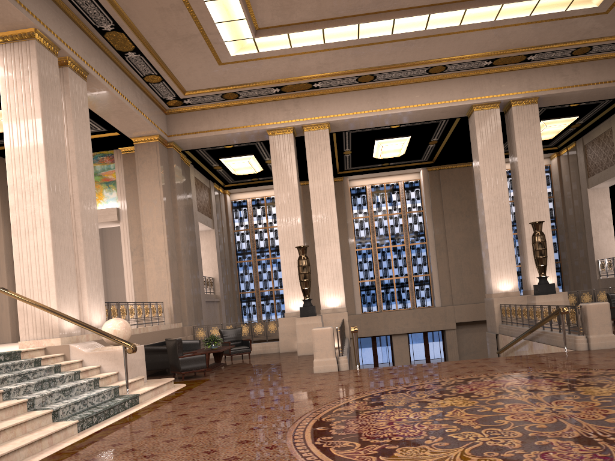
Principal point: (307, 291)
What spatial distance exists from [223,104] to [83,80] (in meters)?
5.09

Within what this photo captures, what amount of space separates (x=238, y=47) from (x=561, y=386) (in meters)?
10.1

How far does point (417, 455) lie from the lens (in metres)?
4.15

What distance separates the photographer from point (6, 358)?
25.7 ft

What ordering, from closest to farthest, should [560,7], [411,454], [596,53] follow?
[411,454] < [560,7] < [596,53]

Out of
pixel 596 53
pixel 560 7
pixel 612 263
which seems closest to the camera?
pixel 560 7

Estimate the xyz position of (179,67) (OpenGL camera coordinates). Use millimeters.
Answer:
(-3111, 5455, -12897)

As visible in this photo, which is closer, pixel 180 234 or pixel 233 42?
pixel 233 42

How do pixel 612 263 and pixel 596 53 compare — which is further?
pixel 612 263

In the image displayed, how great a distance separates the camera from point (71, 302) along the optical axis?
30.7 ft

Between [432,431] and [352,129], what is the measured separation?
1256 cm

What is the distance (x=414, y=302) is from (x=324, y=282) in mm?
8103

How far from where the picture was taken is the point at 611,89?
571 inches

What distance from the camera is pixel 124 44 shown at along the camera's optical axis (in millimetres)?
11441

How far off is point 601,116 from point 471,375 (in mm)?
13675

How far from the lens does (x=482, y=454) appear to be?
13.1 ft

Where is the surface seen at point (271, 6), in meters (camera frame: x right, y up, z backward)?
(-0.75, 5.86, -10.87)

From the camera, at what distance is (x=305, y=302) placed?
13.7 metres

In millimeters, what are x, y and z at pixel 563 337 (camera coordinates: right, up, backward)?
(4520, -820, -9337)

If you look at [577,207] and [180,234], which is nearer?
[180,234]

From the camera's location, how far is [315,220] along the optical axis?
49.3 feet

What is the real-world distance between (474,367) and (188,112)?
1106 centimetres

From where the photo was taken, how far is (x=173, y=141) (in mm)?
15339
